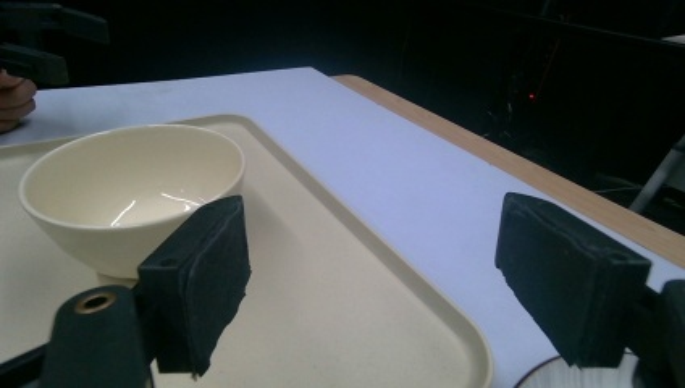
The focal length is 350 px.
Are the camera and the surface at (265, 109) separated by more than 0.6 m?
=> No
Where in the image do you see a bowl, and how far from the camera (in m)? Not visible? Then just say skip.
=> (130, 194), 0.270 m
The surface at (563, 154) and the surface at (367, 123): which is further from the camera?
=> The surface at (563, 154), it's more distant.
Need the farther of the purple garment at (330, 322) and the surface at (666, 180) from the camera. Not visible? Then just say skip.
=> skip
